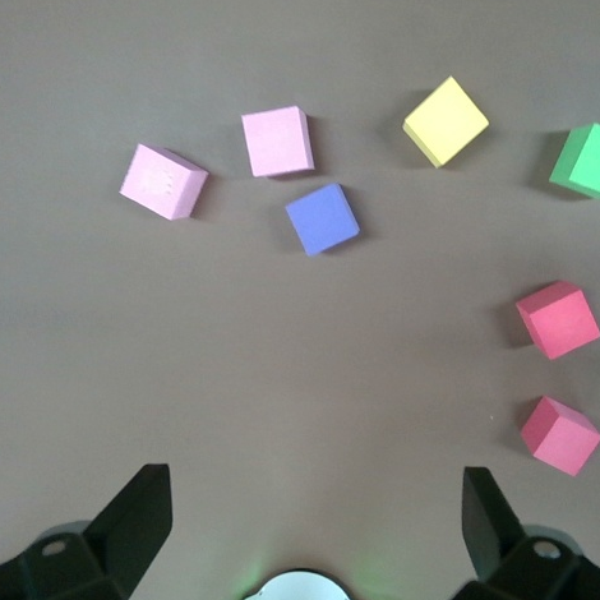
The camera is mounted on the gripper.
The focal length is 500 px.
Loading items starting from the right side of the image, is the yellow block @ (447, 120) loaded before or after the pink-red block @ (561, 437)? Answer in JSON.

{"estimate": "after"}

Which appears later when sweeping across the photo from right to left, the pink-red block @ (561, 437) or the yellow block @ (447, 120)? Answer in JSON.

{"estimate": "the yellow block"}

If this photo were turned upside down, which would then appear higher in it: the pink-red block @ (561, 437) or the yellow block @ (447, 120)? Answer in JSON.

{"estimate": "the pink-red block"}

